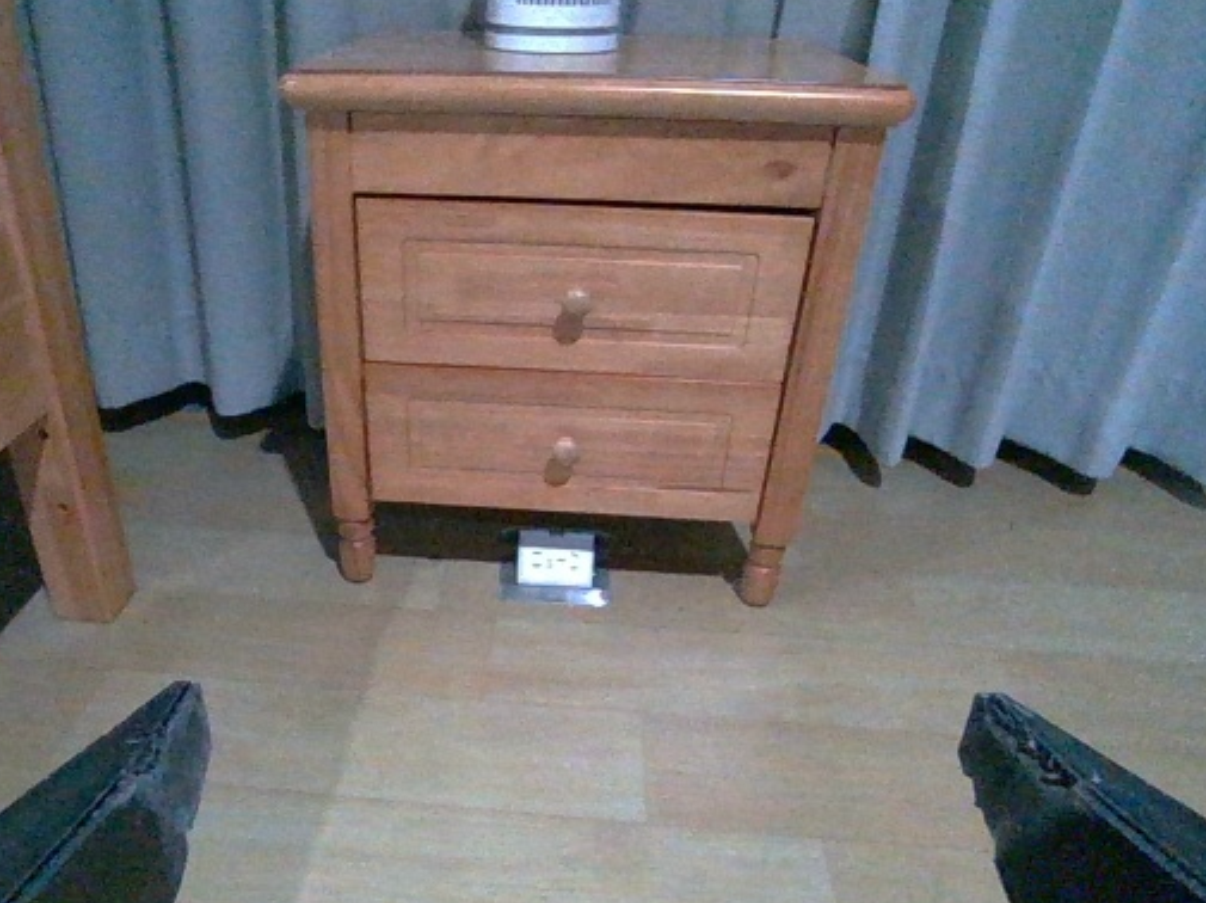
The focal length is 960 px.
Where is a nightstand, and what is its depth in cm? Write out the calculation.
Location: (583, 259)
Opposite edges: (318, 295), (842, 327)
Apparent span = √((842 - 318)² + (327 - 295)²) = 525 px
Physical span ≈ 43.2 cm
Depth = focal length × physical span / apparent span = 960 × 43.2 / 525 = 79.0 cm
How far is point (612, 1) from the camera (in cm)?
80.0
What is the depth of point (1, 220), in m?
0.703
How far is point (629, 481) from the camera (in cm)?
88.5
